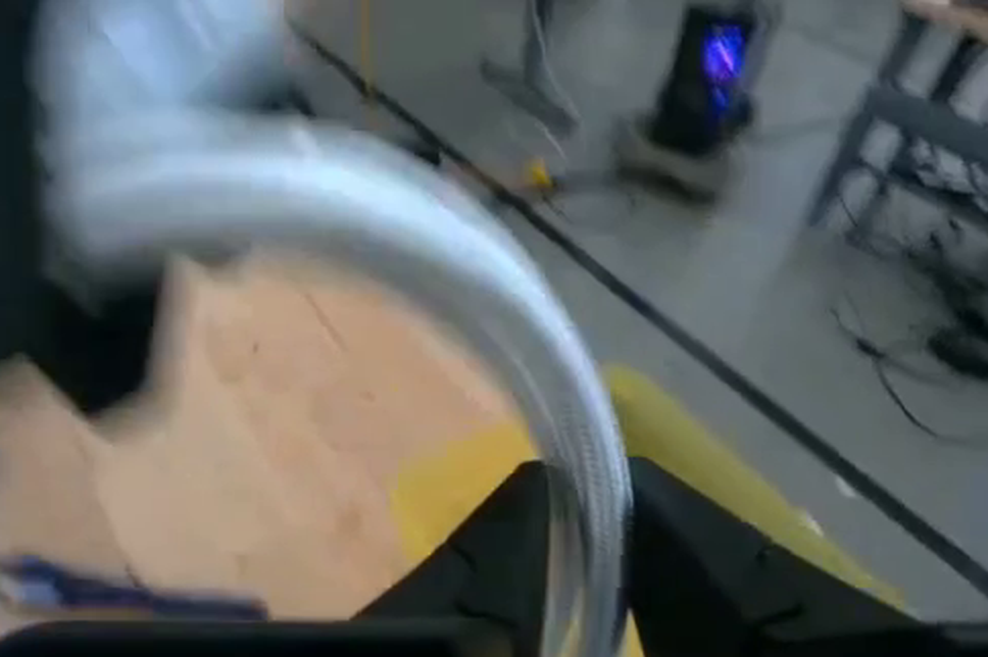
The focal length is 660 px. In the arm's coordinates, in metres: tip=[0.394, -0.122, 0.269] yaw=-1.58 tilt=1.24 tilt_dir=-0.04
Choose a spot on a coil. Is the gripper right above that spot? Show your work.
Coil: pixel (578, 490)
Spot straight below the gripper: (579, 482)
Error right in the image ≈ -0.003 m
Error up in the image ≈ -0.011 m
Image right, in the arm's axes = (cos(yaw), sin(yaw)) = (cos(-1.58), sin(-1.58)) = (-0.009, -1.000)
Image up, in the arm's axes = (-sin(yaw), cos(yaw)) = (1.000, -0.009)
Move = error right × image right + error up × image up = -0.003 × (-0.009, -1.000) + (-0.011) × (1.000, -0.009) = (-0.011, 0.003) m
Goal = tip + move = (0.394, -0.122) + (-0.011, 0.003) = (0.383, -0.119) m
Length of the move = √((-0.011)² + 0.003²) = 0.011 m
Lined up (within 0.02 m)? 0.011 < 0.02, so yes
